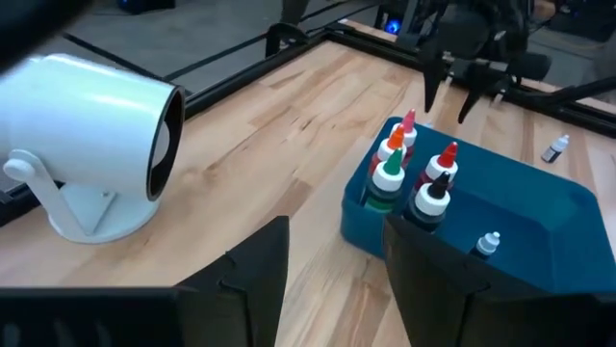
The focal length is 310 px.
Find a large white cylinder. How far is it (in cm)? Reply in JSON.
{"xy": [87, 112], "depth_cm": 22.4}
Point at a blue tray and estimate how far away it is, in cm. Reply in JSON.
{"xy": [521, 202], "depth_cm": 40.7}
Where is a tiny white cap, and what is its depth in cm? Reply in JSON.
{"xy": [488, 241], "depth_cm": 31.8}
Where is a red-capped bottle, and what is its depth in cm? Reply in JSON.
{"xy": [441, 163], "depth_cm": 30.3}
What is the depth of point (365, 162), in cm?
34.9
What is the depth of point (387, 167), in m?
0.286
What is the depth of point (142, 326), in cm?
3.5
